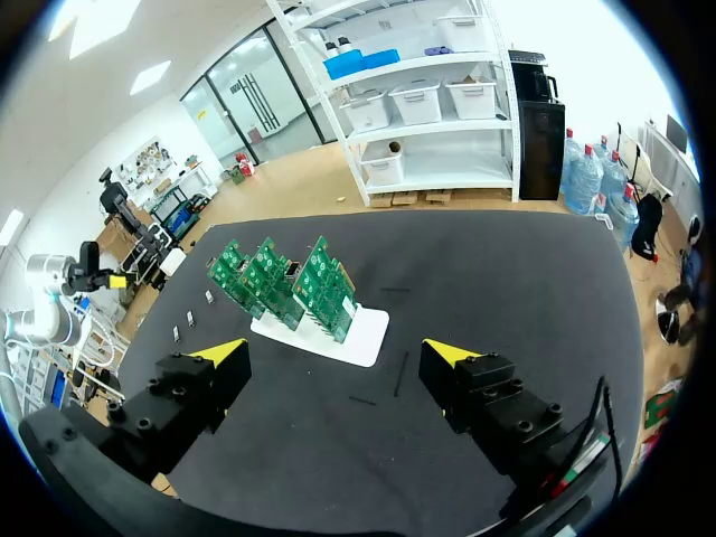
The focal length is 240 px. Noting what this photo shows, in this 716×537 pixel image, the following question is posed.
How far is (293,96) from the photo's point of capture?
277.6 cm

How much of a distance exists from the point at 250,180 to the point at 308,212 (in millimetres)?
2055

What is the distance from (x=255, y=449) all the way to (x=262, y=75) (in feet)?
12.974

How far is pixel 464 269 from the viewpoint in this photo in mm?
306

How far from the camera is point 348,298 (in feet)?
0.912

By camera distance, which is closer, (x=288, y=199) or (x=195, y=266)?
(x=195, y=266)

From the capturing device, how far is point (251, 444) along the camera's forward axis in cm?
23.2

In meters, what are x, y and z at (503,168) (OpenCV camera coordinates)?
(1.129, -0.650, 1.286)

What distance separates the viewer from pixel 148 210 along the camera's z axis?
2789mm

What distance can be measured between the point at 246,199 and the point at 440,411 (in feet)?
10.589

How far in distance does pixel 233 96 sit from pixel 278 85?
0.912m

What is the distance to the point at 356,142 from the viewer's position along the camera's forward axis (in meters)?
1.417

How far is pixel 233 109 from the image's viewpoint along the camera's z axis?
3099 mm

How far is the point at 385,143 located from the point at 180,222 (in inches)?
129.66

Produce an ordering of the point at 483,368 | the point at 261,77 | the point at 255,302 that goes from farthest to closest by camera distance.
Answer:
the point at 261,77 → the point at 255,302 → the point at 483,368

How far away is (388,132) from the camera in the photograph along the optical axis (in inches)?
49.90

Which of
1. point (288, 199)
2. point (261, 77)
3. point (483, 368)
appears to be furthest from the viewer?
point (261, 77)

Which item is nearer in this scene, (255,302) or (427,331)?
(427,331)

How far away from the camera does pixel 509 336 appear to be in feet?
0.713

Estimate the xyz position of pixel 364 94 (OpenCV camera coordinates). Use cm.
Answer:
(13.8, -110.3, 128.1)

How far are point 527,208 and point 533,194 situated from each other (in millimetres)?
133

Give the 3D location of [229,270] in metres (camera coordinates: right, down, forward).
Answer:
(-0.154, 0.013, 0.296)

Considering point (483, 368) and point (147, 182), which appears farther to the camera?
point (147, 182)
